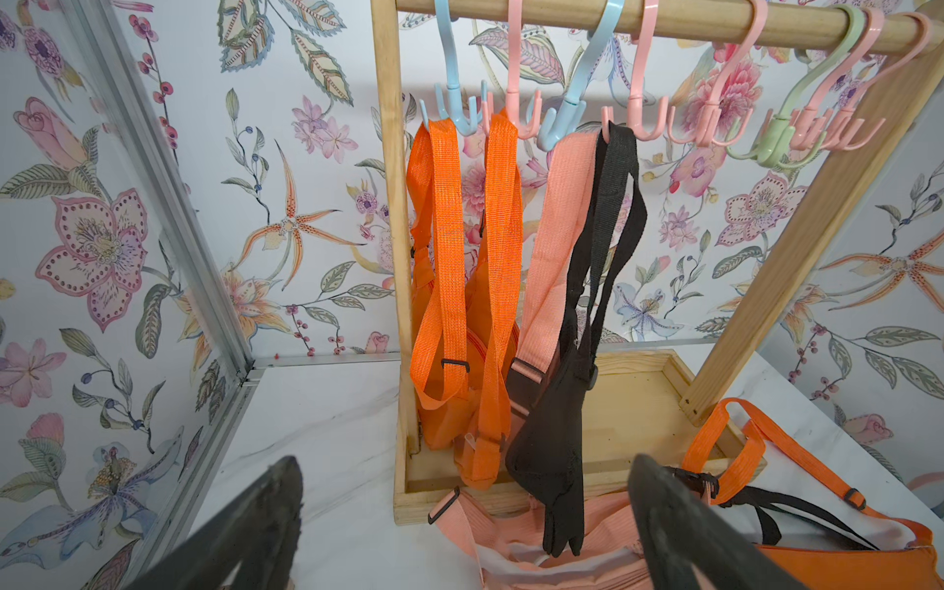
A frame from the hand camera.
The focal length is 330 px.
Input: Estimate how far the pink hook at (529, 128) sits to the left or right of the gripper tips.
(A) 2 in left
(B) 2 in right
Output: B
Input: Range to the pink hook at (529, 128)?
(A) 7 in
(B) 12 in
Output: B
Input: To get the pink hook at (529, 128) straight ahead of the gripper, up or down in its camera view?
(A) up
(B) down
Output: A
